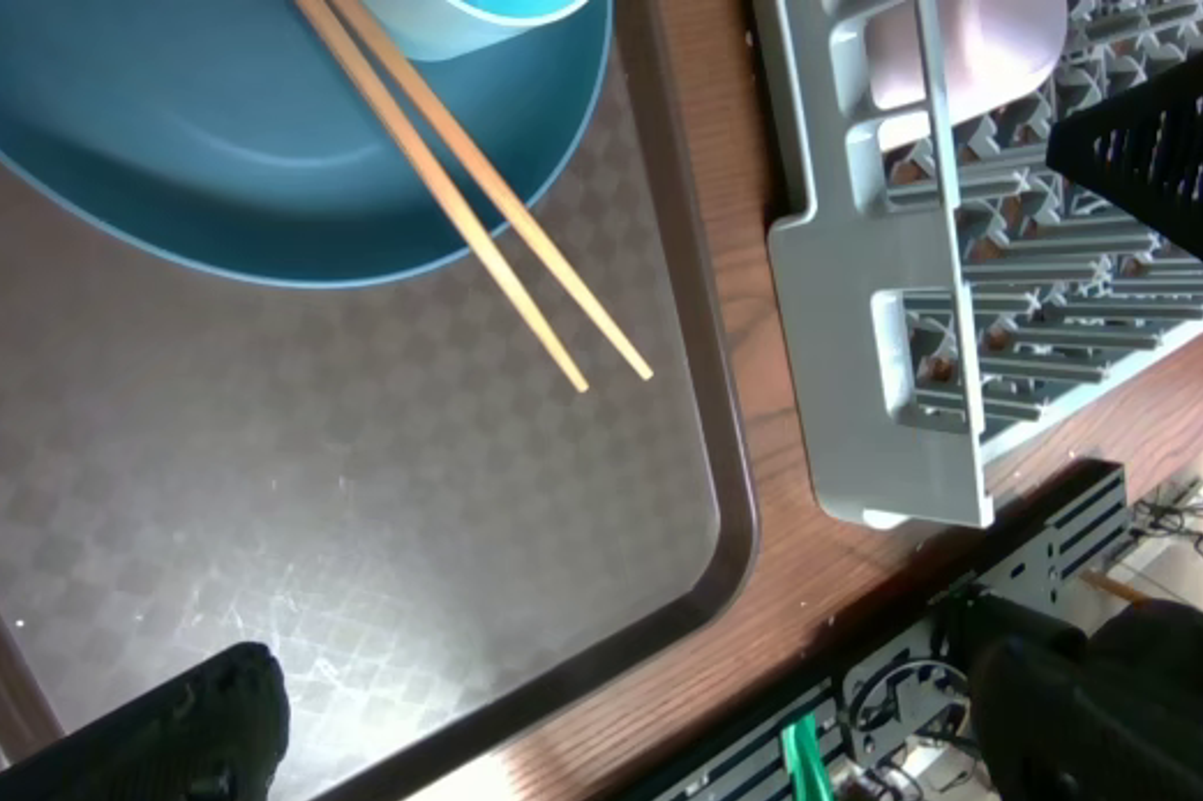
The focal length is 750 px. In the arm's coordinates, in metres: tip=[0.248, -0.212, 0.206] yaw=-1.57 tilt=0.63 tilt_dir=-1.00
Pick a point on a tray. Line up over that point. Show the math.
Tray: at (305, 472)
Spot straight below the gripper: (319, 440)
Error right in the image ~ -0.005 m
Error up in the image ~ -0.011 m
Image right, in the arm's axes = (cos(yaw), sin(yaw)) = (cos(-1.57), sin(-1.57)) = (0.001, -1.000)
Image up, in the arm's axes = (-sin(yaw), cos(yaw)) = (1.000, 0.001)
Move = error right * image right + error up * image up = -0.005 * (0.001, -1.000) + (-0.011) * (1.000, 0.001) = (-0.011, 0.005) m
Goal = tip + move = (0.248, -0.212) + (-0.011, 0.005) = (0.237, -0.207) m
Length of the move = sqrt((-0.011)**2 + 0.005**2) = 0.012 m
Lined up before moving (within 0.02 m)? 0.012 < 0.02, so yes
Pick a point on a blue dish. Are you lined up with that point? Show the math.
Blue dish: at (172, 111)
Spot straight below the gripper: (319, 440)
Error right in the image ~ -0.041 m
Error up in the image ~ 0.110 m
Image right, in the arm's axes = (cos(yaw), sin(yaw)) = (cos(-1.57), sin(-1.57)) = (0.001, -1.000)
Image up, in the arm's axes = (-sin(yaw), cos(yaw)) = (1.000, 0.001)
Move = error right * image right + error up * image up = -0.041 * (0.001, -1.000) + 0.110 * (1.000, 0.001) = (0.110, 0.041) m
Goal = tip + move = (0.248, -0.212) + (0.110, 0.041) = (0.358, -0.171) m
Length of the move = sqrt(0.110**2 + 0.041**2) = 0.117 m
Lined up (within 0.02 m)? 0.117 >= 0.02, so no
